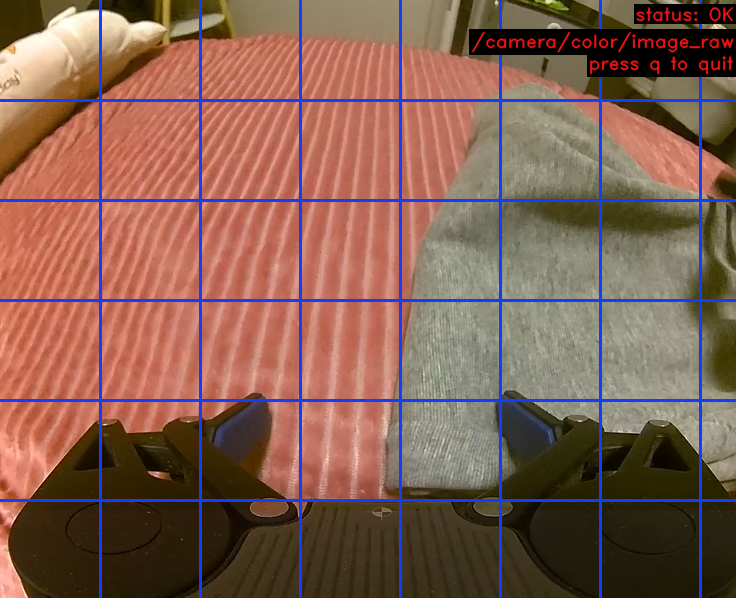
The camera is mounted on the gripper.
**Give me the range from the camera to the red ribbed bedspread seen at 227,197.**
Looks like 0.243 meters.

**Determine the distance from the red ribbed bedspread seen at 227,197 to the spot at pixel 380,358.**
Best guess: 0.154 meters.

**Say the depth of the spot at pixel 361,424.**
Estimated at 0.163 meters.

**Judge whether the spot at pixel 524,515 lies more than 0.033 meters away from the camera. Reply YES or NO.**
YES.

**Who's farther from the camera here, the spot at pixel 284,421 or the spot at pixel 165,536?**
It would be the spot at pixel 284,421.

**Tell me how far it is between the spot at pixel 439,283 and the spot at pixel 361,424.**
Close to 0.079 meters.

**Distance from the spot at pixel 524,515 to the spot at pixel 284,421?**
Just about 0.123 meters.

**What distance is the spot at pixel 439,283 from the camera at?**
The spot at pixel 439,283 sits about 0.189 meters away.

